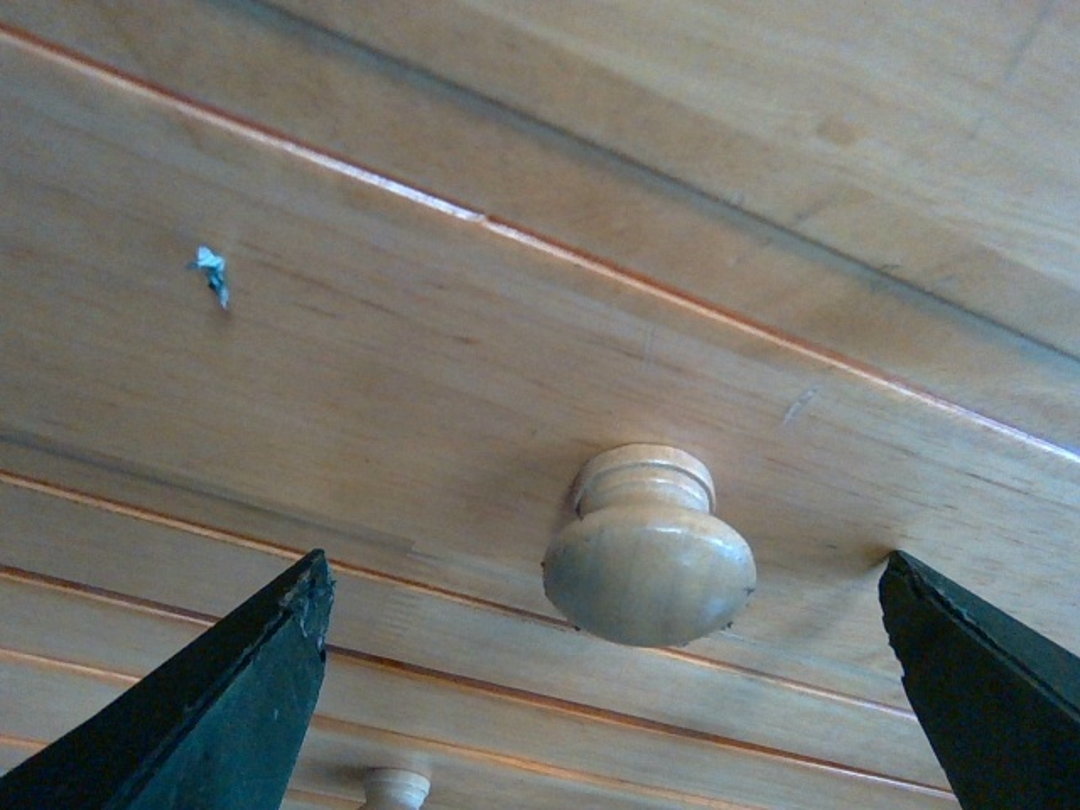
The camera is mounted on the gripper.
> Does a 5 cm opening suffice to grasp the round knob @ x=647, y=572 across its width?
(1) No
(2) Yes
2
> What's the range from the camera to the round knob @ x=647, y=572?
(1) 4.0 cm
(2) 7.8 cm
2
